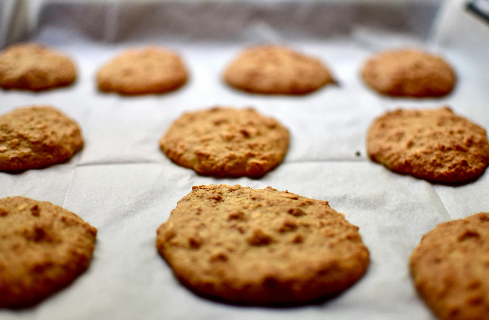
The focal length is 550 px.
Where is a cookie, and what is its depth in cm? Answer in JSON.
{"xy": [260, 245], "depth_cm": 19.1}
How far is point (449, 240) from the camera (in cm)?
19.2
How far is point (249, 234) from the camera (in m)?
0.194
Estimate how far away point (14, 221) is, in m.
0.195
